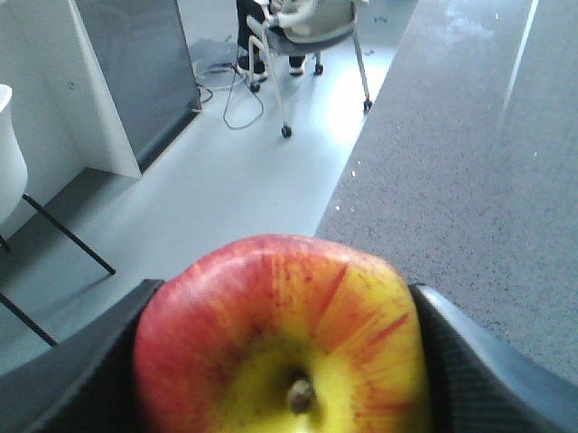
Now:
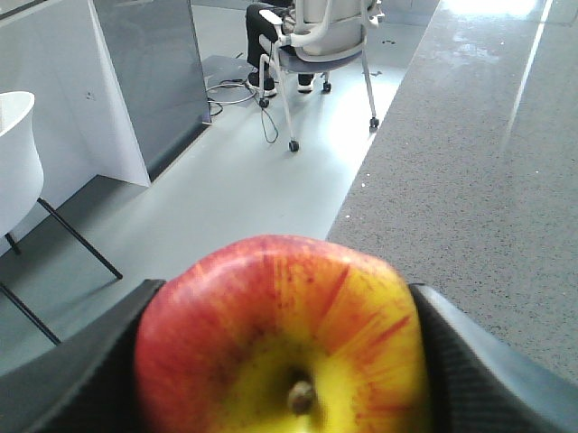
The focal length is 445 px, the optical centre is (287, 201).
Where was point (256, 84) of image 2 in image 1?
[246, 68]
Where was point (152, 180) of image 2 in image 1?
[142, 171]
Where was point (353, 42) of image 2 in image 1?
[343, 21]
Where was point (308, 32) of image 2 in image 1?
[296, 11]
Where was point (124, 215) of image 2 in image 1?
[115, 208]
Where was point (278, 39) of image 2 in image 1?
[266, 19]
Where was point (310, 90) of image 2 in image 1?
[301, 73]
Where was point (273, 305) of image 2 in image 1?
moved
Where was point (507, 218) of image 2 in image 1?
[504, 204]
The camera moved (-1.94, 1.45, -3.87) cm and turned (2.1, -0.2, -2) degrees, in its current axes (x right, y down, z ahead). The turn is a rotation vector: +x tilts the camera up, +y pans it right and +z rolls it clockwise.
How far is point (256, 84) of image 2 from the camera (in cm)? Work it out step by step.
Same point in image 1: (246, 68)
Lens distortion: small
Corrected for the turn = (246, 68) rotated by (-2.1, 0.2, 2) degrees = (252, 84)
Disparity in x = 252 - 256 = -4 px, too small to triangulate
Estimated depth ≈ 294.8 cm
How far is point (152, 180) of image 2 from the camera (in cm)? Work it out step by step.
Same point in image 1: (142, 171)
Lens distortion: small
Corrected for the turn = (142, 171) rotated by (-2.1, 0.2, 2) degrees = (145, 182)
Disparity in x = 145 - 152 = -7 px, too small to triangulate
Estimated depth ≈ 223.4 cm
